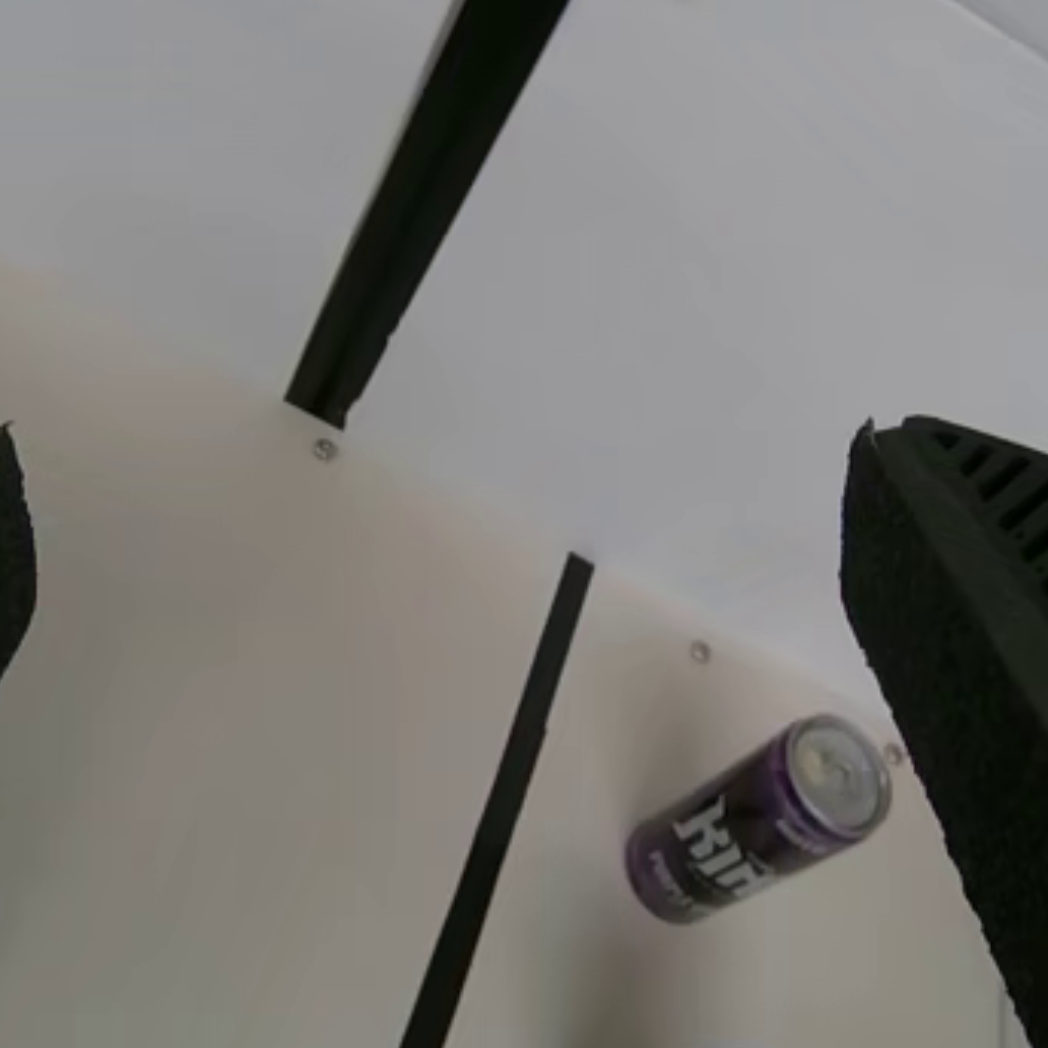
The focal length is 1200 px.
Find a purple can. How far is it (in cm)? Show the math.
Position in the image: (808, 793)
Edges: (730, 768), (783, 874)
Size in the image = √((783 - 730)² + (874 - 768)²) = 119 px
True size ≈ 5.1 cm
Distance = focal length × true size / size in the image = 1200 × 5.1 / 119 = 51.4 cm
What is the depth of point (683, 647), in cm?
72.5
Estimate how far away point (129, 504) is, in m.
0.63
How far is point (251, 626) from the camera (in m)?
0.62
